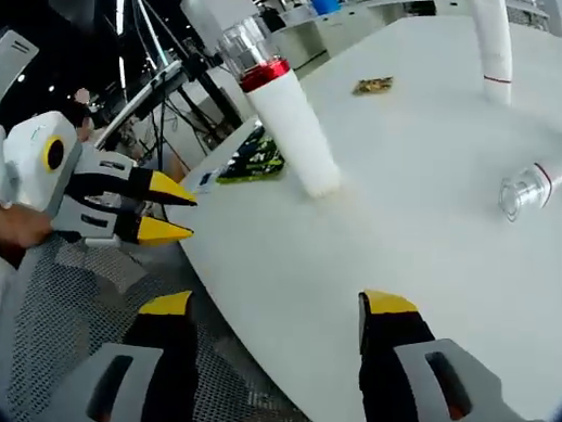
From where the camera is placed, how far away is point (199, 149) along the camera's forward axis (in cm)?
171.5

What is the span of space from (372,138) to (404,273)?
0.161 metres

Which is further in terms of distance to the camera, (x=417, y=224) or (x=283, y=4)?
(x=283, y=4)

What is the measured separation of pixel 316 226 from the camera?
198mm

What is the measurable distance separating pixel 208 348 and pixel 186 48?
67.1cm

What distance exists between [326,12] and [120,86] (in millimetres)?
4597

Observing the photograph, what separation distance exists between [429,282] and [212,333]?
7.00 inches

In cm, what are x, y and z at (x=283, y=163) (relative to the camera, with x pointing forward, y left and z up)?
(27.7, -0.3, 5.8)

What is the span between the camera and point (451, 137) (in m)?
0.180

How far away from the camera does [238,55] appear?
126 millimetres

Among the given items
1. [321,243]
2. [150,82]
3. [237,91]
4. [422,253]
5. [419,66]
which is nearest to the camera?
[422,253]

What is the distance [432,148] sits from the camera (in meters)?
0.185

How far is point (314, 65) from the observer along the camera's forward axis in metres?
2.852

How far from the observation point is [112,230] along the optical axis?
0.489ft

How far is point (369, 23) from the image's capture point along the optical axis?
1720mm

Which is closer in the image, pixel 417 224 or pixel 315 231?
pixel 417 224

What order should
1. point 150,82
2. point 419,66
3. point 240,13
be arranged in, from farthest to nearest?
point 240,13 → point 150,82 → point 419,66

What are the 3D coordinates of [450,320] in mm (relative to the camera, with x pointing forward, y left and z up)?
(100, -103, -69)

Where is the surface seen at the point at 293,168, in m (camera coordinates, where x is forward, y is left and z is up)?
(0.195, -0.011, 0.036)

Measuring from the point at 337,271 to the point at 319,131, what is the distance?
0.110 metres

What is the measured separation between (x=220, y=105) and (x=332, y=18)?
8.034 ft

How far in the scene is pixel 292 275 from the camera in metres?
0.178
